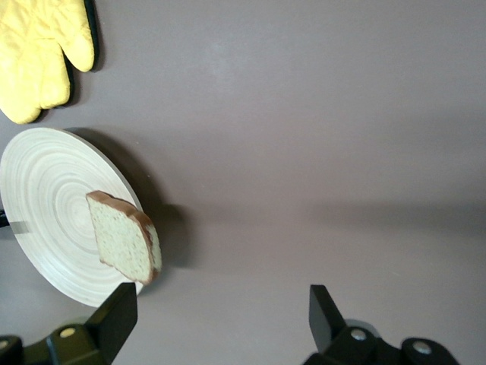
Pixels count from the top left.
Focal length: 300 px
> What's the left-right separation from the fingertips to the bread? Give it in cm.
13.9 cm to the left.
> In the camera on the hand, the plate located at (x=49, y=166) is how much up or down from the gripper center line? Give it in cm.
5.2 cm up.
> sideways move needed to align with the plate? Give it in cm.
28.5 cm to the left.
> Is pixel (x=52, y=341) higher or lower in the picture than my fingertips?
Lower.
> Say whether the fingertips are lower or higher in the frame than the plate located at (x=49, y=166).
Lower.
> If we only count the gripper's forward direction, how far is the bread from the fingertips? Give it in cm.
21.2 cm.
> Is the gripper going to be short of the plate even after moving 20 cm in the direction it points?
Yes.
